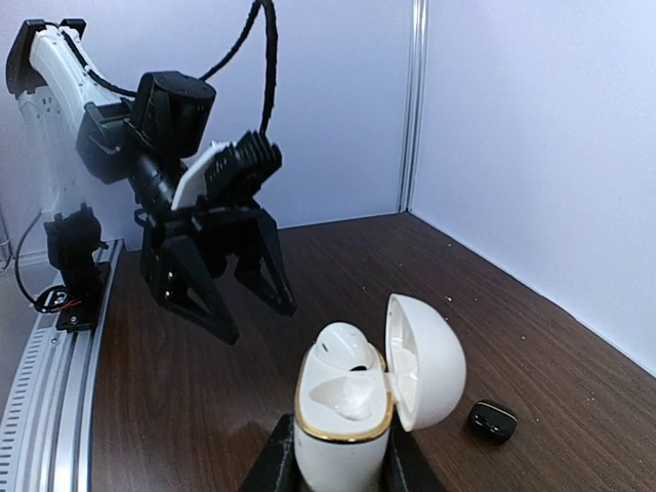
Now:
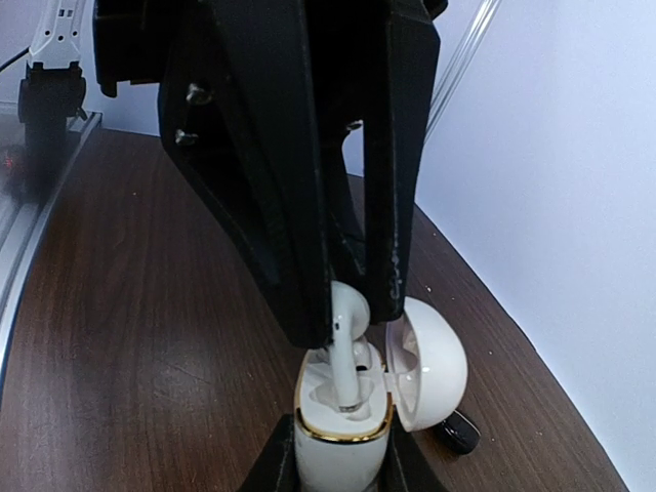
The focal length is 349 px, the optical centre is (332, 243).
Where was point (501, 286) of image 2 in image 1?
[525, 270]
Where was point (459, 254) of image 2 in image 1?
[478, 255]
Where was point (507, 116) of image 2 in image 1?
[474, 109]
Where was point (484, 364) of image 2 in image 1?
[518, 351]
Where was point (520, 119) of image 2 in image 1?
[485, 107]
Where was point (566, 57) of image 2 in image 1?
[501, 31]
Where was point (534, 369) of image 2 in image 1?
[576, 338]
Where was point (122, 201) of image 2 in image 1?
[157, 309]
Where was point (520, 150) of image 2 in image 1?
[495, 136]
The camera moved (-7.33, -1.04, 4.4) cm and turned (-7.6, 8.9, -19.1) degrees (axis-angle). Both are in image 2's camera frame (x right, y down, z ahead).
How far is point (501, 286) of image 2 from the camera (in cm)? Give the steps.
Same point in image 1: (525, 270)
Lens distortion: too large to triangulate
Depth ~ 61.9 cm
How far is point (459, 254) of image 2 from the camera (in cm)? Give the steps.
Same point in image 1: (478, 255)
Lens distortion: too large to triangulate
Depth ~ 68.7 cm
